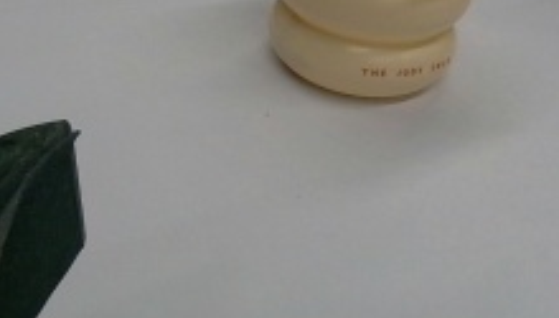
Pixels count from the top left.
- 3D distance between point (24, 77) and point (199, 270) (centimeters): 14.8
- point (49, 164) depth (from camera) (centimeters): 7.8
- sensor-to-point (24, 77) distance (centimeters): 27.3
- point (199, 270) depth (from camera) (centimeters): 19.6
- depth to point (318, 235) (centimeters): 21.3
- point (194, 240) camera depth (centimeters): 20.6
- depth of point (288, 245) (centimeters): 20.8
